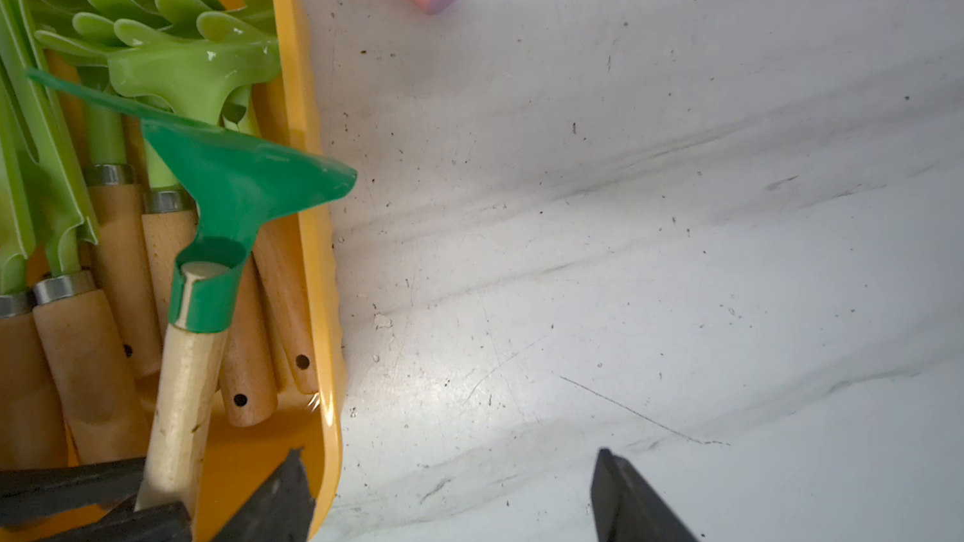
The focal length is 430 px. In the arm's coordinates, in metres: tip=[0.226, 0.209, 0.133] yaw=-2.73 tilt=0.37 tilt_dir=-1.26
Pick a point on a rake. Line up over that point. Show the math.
Rake: pixel (241, 177)
Spot straight below the gripper: (451, 320)
Error right in the image: about -0.058 m
Error up in the image: about 0.062 m
Image right, in the arm's axes = (cos(yaw), sin(yaw)) = (cos(-2.73), sin(-2.73)) = (-0.916, -0.400)
Image up, in the arm's axes = (-sin(yaw), cos(yaw)) = (0.400, -0.916)
Move = error right * image right + error up * image up = -0.058 * (-0.916, -0.400) + 0.062 * (0.400, -0.916) = (0.078, -0.034) m
New position = tip + move = (0.226, 0.209) + (0.078, -0.034) = (0.304, 0.175) m
Length of the move = sqrt(0.078^2 + (-0.034)^2) = 0.085 m
Lined up to begin with (within 0.02 m)? 0.085 >= 0.02, so no
